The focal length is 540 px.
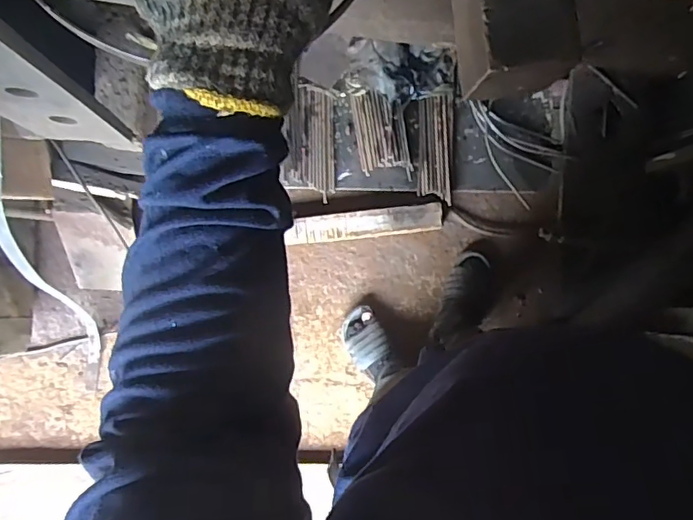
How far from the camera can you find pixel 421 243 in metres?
1.31

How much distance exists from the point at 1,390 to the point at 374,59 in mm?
1166

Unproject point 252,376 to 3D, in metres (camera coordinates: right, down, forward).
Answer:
(-0.047, 0.058, 0.267)

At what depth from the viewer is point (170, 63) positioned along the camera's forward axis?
255 mm

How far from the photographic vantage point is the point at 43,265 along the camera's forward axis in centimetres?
123.4

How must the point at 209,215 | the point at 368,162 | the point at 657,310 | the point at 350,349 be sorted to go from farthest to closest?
the point at 350,349 > the point at 657,310 > the point at 368,162 > the point at 209,215

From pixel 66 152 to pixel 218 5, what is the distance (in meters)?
0.83

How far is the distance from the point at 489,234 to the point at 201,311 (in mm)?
1122

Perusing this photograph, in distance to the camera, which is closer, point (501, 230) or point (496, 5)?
point (496, 5)

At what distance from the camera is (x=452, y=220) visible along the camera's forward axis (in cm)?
131.1

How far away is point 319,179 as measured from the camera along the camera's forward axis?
0.89m

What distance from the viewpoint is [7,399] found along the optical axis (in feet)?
4.13

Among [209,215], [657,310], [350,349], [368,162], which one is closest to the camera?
[209,215]

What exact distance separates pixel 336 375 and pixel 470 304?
356mm

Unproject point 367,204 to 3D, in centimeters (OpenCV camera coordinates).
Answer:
(3.3, -9.2, 91.9)

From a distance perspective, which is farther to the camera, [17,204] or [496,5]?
[17,204]

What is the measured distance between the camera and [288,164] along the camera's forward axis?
0.86m

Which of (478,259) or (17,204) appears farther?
(478,259)

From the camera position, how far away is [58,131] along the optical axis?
26.78 inches

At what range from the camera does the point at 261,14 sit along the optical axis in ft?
0.85

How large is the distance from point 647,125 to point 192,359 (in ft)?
2.86

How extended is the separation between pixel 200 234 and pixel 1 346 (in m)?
1.05

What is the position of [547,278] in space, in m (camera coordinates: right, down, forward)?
(0.473, 0.044, 1.320)
